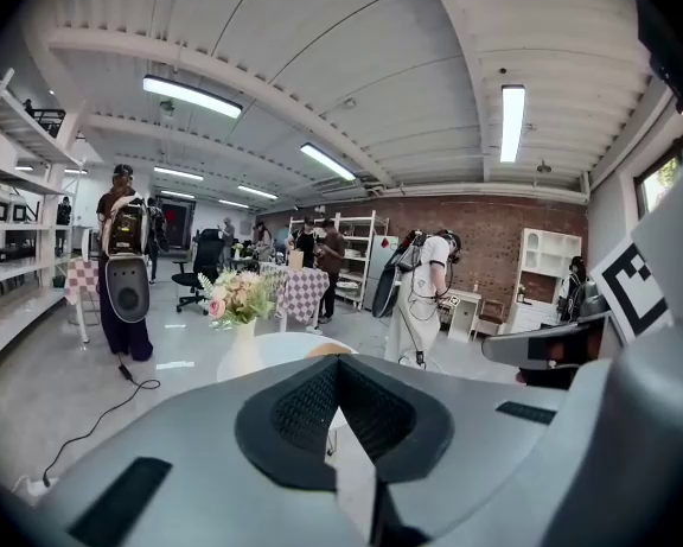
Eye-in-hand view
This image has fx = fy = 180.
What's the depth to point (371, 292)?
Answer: 3354 mm.
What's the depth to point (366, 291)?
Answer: 3422 mm.
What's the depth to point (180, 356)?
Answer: 1125 mm.
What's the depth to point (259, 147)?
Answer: 2771 mm.
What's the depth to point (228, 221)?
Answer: 4384 mm.
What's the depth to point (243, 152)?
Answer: 2845 mm.
